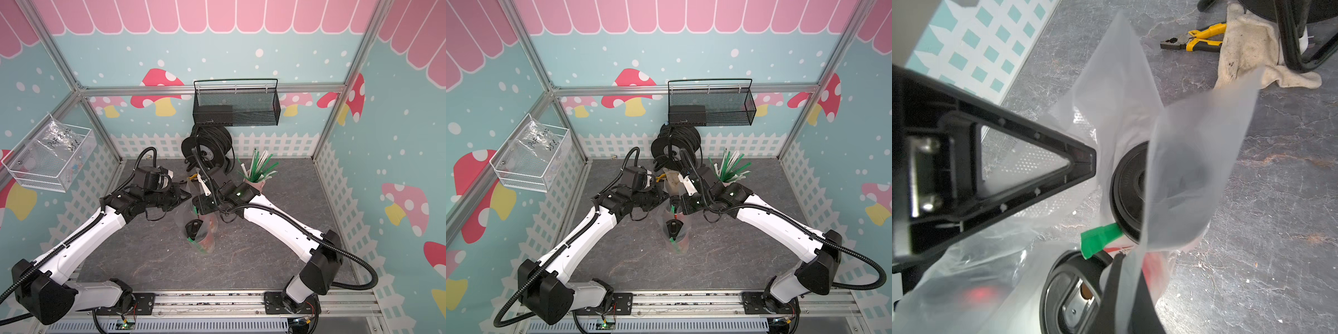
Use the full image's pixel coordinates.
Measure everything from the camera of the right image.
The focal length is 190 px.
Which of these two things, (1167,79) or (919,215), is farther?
(1167,79)

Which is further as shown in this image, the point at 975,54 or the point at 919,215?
the point at 975,54

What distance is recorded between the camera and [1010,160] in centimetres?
10.0

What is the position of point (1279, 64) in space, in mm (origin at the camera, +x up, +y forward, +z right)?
(156, 282, 269)

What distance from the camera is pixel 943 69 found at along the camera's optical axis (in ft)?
1.507

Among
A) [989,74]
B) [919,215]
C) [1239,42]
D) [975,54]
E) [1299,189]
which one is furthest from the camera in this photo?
[989,74]

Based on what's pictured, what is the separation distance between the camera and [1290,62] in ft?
0.839

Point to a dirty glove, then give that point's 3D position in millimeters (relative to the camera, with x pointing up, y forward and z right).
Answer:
(1249, 49), at (185, 296, 227)

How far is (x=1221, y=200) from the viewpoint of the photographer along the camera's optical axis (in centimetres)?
29.1

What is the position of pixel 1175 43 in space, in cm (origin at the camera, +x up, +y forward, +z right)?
(22.5, 35.2, 11.8)

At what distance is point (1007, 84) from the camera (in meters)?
0.586

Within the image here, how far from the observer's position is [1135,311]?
0.204ft

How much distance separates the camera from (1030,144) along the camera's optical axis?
0.101 meters

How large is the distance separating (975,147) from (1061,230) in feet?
1.060

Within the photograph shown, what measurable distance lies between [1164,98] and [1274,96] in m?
0.181

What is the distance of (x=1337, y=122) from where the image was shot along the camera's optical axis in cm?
25.2

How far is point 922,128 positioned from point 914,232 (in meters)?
0.036
